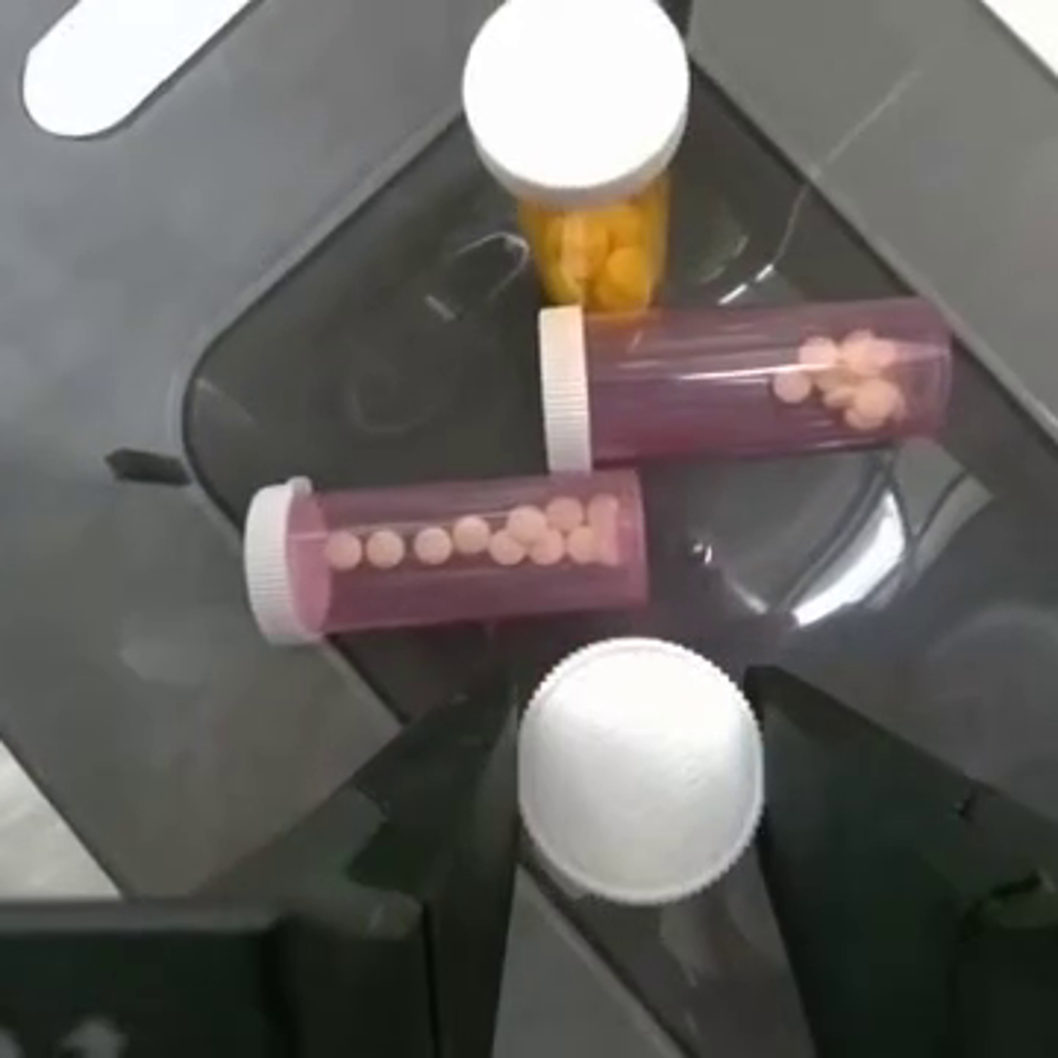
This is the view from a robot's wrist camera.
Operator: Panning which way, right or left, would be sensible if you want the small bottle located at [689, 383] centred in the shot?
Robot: right
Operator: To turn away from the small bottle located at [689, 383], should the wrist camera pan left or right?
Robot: left
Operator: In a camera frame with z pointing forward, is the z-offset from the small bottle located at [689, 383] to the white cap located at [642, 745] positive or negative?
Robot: negative
